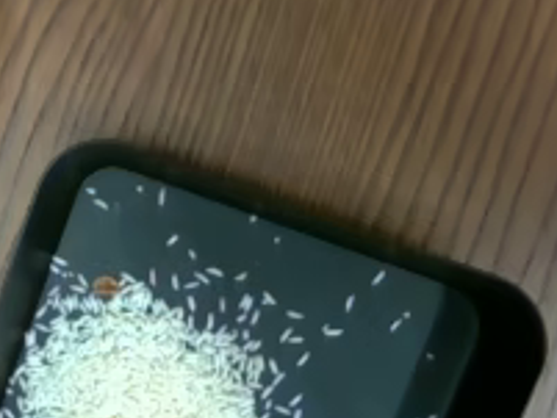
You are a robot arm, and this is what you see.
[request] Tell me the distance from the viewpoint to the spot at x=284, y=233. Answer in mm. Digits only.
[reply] 367
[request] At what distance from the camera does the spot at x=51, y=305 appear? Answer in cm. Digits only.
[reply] 35.9
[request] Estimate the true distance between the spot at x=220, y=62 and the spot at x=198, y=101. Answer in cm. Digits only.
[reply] 1.8
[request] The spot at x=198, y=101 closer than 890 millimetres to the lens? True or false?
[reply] True
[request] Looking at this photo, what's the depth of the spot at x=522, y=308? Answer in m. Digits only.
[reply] 0.376
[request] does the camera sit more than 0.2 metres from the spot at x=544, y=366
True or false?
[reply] True
